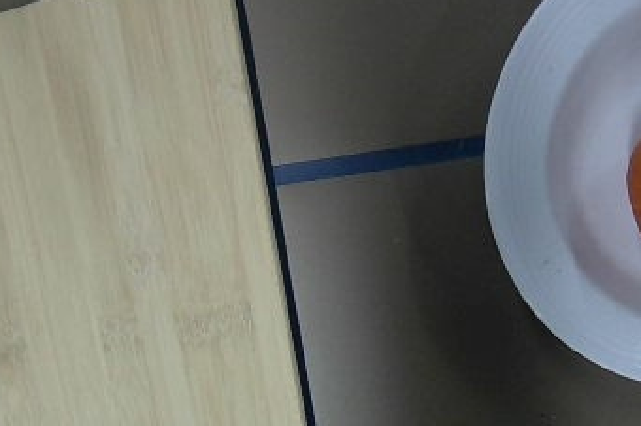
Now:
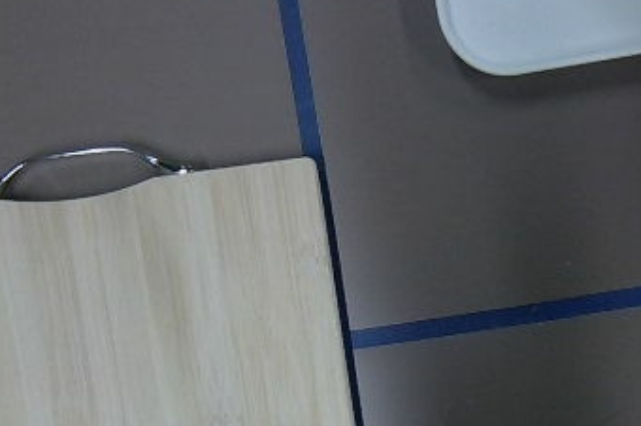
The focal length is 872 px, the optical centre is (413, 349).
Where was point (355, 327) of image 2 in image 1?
[277, 161]
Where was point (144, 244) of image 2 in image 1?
[49, 68]
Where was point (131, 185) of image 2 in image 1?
[30, 2]
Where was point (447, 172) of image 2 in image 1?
out of view
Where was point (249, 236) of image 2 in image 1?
[162, 60]
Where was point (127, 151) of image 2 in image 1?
out of view
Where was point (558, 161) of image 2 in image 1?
out of view
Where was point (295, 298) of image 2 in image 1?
[212, 128]
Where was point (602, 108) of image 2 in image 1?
out of view
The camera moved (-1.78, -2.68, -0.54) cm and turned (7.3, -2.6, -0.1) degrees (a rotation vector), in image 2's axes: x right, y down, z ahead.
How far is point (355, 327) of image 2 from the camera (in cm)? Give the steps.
In image 1: (277, 161)
Lens distortion: small
Without the rotation = (277, 161) rotated by (-7.3, 2.6, 0.1) degrees = (320, 275)
Disparity in y = 275 - 327 = -52 px
Pixels from centre = 275 - 349 = -74 px
Depth = (focal length * move down - pixels from centre * move ahead) / disparity = (872 * (-2.68) - (-74) * (-0.54)) / (-52) = (-2336.96 - 39.96) / (-52) = -2376.92 / (-52) = 45.7 cm
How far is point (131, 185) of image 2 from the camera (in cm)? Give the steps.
In image 1: (30, 2)
Lens distortion: small
Without the rotation = (30, 2) rotated by (-7.3, 2.6, 0.1) degrees = (91, 130)
Disparity in y = 130 - 185 = -55 px
Pixels from centre = 130 - 349 = -219 px
Depth = (focal length * move down - pixels from centre * move ahead) / disparity = (872 * (-2.68) - (-219) * (-0.54)) / (-55) = (-2336.96 - 118.26) / (-55) = -2455.22 / (-55) = 44.6 cm
